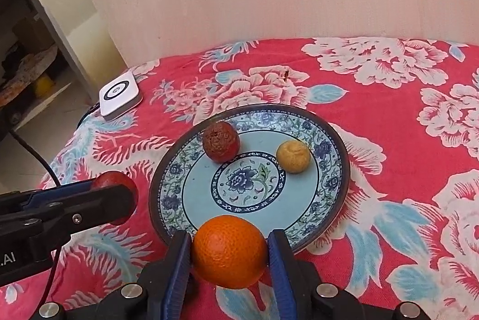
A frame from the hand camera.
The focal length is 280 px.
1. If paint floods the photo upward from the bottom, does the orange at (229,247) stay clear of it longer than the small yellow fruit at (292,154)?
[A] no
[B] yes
[A] no
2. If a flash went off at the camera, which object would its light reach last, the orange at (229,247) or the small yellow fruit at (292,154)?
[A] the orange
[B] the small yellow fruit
[B] the small yellow fruit
